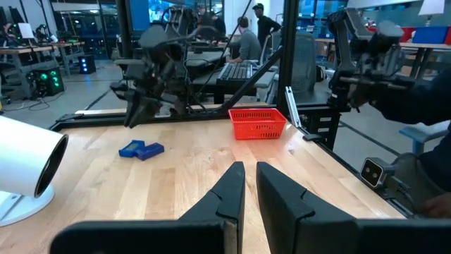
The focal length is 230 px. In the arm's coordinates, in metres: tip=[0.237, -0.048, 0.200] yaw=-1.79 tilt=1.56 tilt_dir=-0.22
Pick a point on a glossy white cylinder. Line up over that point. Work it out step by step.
Glossy white cylinder: pixel (28, 164)
Spot straight below the gripper: below the image
Gap right in the image: about -0.294 m
Gap up in the image: about 0.184 m
Image right, in the arm's axes = (cos(yaw), sin(yaw)) = (cos(-1.79), sin(-1.79)) = (-0.217, -0.976)
Image up, in the arm's axes = (-sin(yaw), cos(yaw)) = (0.976, -0.217)
Move = gap right * image right + gap up * image up = -0.294 * (-0.217, -0.976) + 0.184 * (0.976, -0.217) = (0.243, 0.247) m
Goal = tip + move = (0.237, -0.048) + (0.243, 0.247) = (0.480, 0.199) m
Length of the move = sqrt(0.243^2 + 0.247^2) = 0.346 m
Lined up before the move (within 0.02 m)? 0.346 >= 0.02, so no
